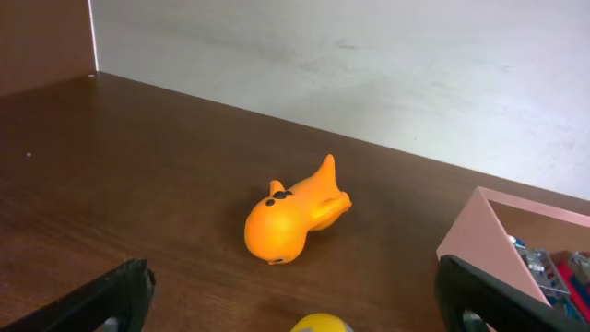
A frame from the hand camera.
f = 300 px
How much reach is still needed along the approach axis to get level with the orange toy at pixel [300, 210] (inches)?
7.0 inches
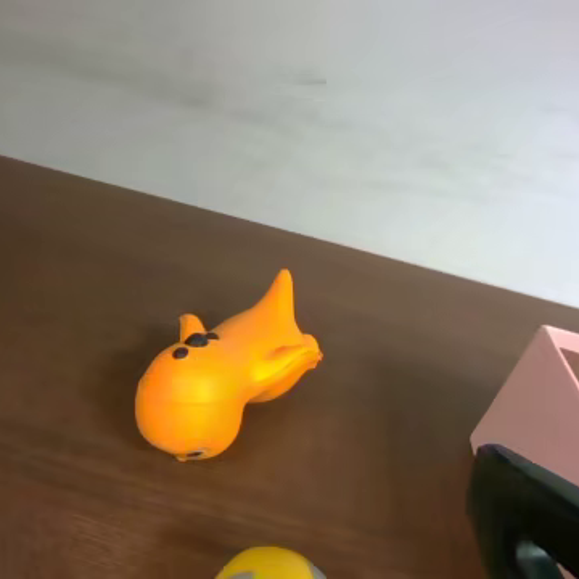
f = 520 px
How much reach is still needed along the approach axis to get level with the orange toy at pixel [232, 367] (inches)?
7.0 inches
